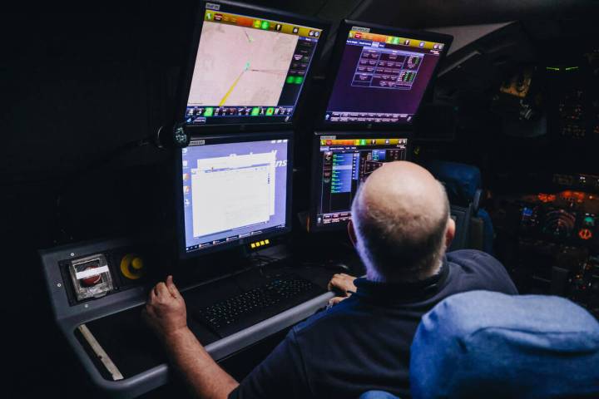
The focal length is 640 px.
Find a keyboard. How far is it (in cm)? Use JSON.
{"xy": [257, 303], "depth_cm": 184.3}
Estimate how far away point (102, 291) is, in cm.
181.0
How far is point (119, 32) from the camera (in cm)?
192.9
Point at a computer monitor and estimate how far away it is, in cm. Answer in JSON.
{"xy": [379, 76], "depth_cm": 211.3}
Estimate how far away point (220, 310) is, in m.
1.795
